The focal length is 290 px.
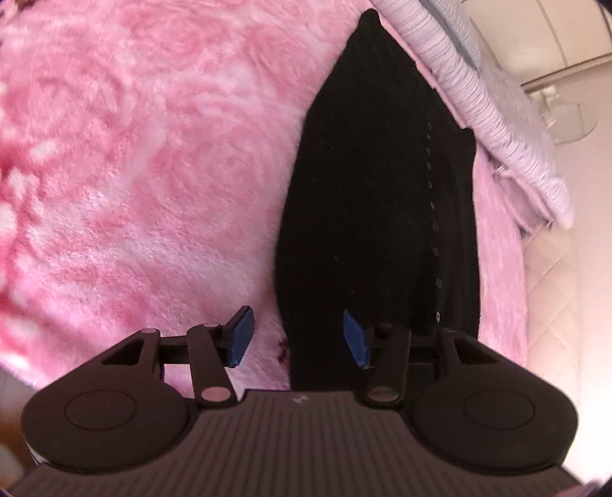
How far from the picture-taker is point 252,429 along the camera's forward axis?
49 mm

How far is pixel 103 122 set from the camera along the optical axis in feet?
0.41

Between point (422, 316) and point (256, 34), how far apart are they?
1.098 feet

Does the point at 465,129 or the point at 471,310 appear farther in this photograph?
the point at 465,129

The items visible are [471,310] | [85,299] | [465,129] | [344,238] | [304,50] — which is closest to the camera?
[85,299]

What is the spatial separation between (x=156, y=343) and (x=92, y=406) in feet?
0.12

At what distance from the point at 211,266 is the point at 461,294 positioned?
1.128 ft

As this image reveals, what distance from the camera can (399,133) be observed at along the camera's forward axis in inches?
13.95

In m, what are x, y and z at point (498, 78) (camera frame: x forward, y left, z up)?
(0.889, -0.883, 0.755)

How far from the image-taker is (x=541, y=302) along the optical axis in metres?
0.83

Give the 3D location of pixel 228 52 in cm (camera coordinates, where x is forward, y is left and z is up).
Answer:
(19.9, 6.2, 16.5)

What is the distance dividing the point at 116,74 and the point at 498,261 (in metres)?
0.86

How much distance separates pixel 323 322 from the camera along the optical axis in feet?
0.63

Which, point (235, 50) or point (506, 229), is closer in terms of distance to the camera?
point (235, 50)

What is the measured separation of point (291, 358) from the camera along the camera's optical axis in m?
0.17

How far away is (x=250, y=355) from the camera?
16.4 cm

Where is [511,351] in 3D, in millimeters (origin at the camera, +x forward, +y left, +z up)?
(638, -626, -311)

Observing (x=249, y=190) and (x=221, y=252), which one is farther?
(x=249, y=190)

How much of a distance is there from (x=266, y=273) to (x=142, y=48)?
0.618ft

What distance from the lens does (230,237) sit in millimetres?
171

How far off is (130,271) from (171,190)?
5.1cm

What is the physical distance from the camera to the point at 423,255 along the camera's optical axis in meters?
0.30

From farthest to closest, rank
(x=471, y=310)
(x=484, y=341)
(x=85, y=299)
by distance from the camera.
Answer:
(x=484, y=341), (x=471, y=310), (x=85, y=299)
